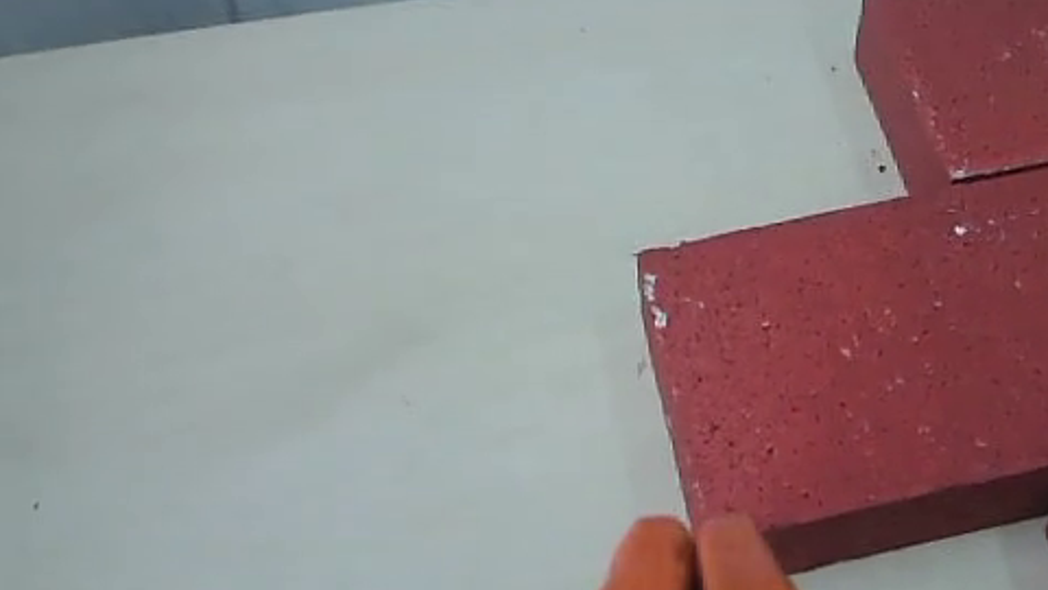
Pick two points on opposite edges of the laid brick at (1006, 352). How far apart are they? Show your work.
True size ≈ 12.7 cm
Edge pixels: (969, 187), (1043, 513)
Size in pixels = √((1043 - 969)² + (513 - 187)²) = 334 px
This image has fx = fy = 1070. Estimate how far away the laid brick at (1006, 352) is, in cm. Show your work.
Depth = focal length · true size / size in pixels = 1070 · 12.7 / 334 = 40.7 cm
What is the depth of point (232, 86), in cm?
52.6
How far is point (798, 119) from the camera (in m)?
0.509
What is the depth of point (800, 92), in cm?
51.8
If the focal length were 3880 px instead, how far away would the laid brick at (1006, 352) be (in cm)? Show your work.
Depth = focal length · true size / size in pixels = 3880 · 12.7 / 334 = 147.5 cm
